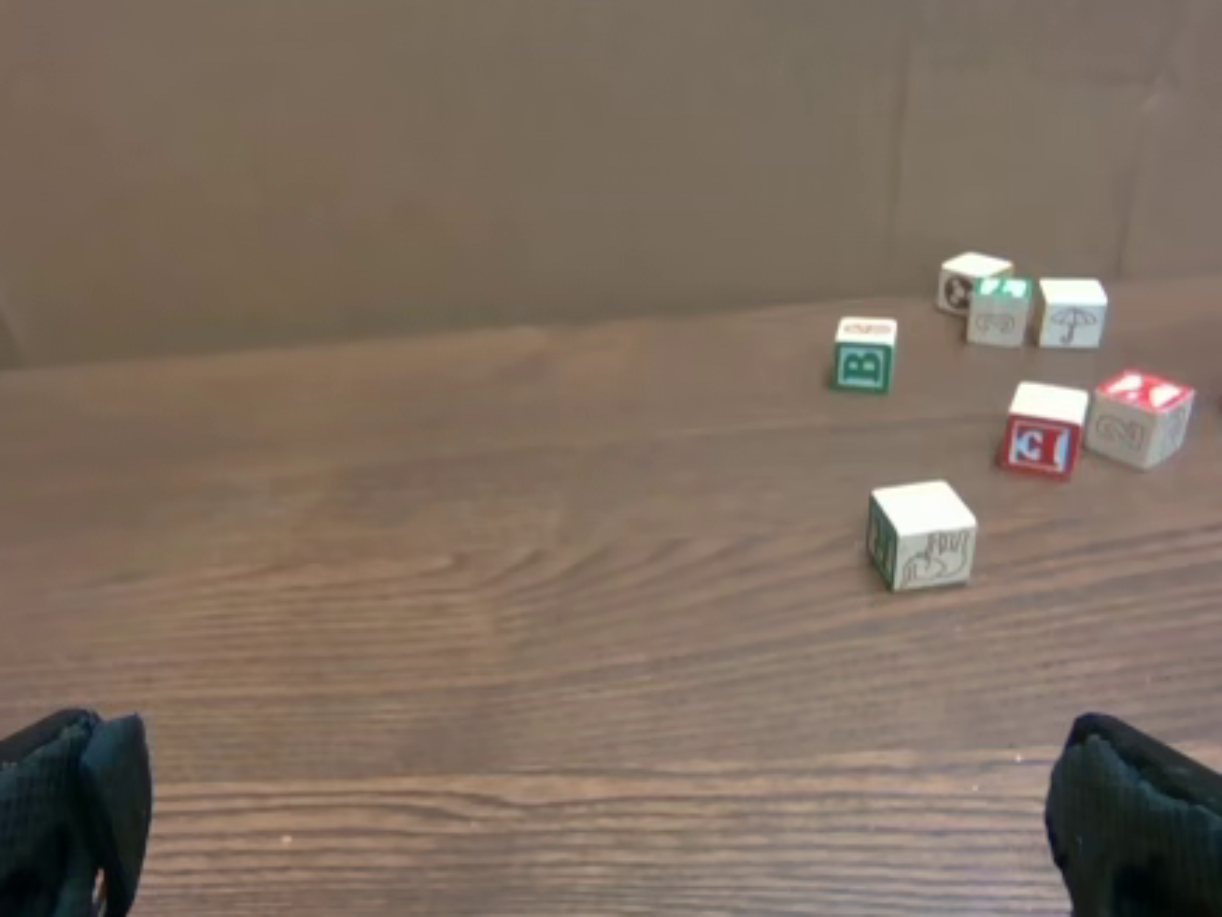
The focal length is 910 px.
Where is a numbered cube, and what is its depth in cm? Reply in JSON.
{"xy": [1142, 402], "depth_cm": 39.6}
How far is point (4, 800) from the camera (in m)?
0.079
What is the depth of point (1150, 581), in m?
0.344
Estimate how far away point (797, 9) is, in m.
0.522
